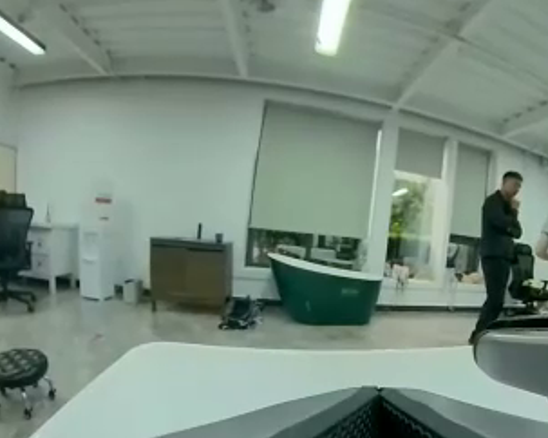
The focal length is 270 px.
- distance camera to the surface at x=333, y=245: 11.5 ft
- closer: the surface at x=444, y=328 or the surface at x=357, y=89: the surface at x=444, y=328
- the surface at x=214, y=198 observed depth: 11.5 ft
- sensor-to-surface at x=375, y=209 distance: 11.1 ft
